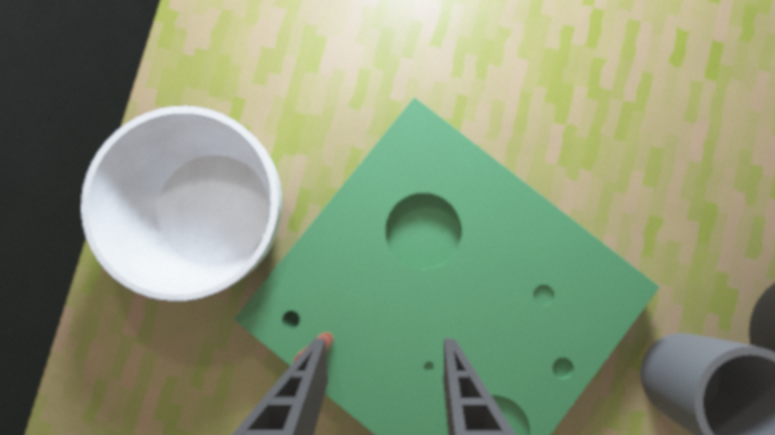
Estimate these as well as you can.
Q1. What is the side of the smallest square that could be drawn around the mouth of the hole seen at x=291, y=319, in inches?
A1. roughly 0.5 in

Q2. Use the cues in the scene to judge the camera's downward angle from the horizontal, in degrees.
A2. roughly 84°

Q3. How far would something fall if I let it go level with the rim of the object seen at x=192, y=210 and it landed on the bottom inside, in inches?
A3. roughly 2.0 in

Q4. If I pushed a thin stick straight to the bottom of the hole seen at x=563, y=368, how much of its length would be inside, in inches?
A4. roughly 0.2 in

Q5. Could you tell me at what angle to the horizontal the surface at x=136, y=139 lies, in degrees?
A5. roughly 81°

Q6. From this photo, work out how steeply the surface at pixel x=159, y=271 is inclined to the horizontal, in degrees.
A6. roughly 70°

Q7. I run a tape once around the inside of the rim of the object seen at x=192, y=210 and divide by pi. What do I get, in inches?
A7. roughly 4.5 in

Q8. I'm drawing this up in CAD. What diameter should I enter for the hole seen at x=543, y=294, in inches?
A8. roughly 0.6 in

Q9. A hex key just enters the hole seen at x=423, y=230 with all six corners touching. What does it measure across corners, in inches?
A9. roughly 2.1 in

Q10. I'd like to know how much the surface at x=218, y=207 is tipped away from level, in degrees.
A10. roughly 0°

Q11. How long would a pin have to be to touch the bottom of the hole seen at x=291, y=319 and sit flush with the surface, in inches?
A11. roughly 0.7 in

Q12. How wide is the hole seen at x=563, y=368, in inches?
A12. roughly 0.6 in

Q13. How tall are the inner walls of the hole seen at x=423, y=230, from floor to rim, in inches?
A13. roughly 0.5 in

